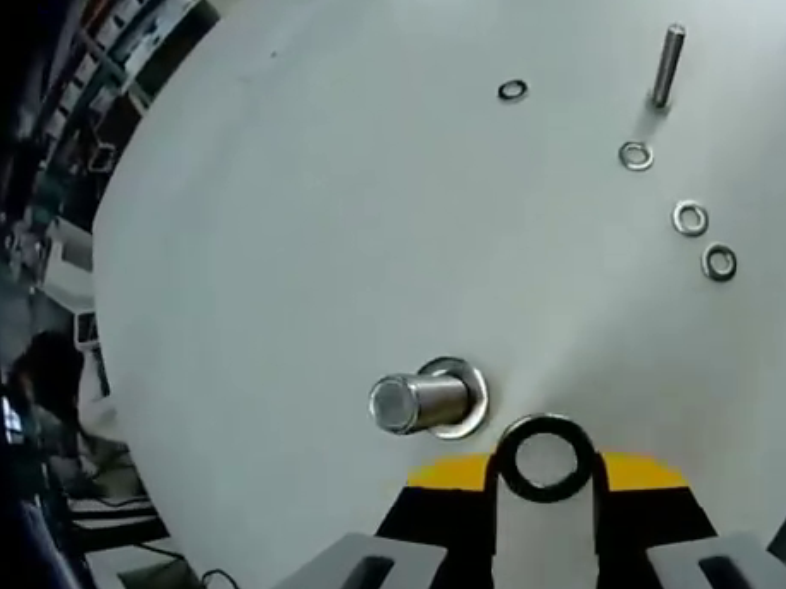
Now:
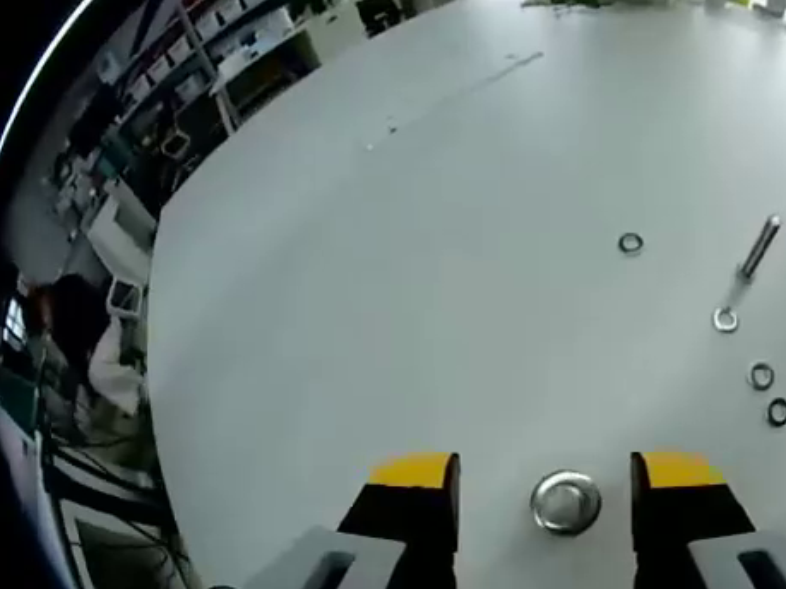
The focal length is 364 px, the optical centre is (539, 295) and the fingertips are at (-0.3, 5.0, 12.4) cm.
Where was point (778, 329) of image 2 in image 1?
[704, 163]
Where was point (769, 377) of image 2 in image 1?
[702, 220]
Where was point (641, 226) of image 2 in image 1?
[524, 72]
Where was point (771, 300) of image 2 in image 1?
[691, 129]
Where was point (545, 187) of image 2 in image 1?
[421, 58]
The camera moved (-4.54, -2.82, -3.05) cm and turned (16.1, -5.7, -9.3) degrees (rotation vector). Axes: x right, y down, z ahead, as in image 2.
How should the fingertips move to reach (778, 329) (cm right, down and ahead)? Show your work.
Match in image 1: (704, 163)
Lens distortion: too large to triangulate
Depth ≈ 21.5 cm
Right of the camera ≈ 16.8 cm
Down from the camera ≈ 2.4 cm
Offset = (right, down, depth) - fingertips = (16.8, 2.4, 21.5) - (-0.3, 5.0, 12.4) = (17.1, -2.6, 9.1) cm
Between the fingers? no
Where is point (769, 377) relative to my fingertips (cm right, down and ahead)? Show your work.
Match in image 1: (702, 220)
Lens distortion: too large to triangulate
Depth ≈ 20.0 cm
Right of the camera ≈ 15.2 cm
Down from the camera ≈ 5.4 cm
Offset = (right, down, depth) - fingertips = (15.2, 5.4, 20.0) - (-0.3, 5.0, 12.4) = (15.5, 0.4, 7.6) cm
Between the fingers? no
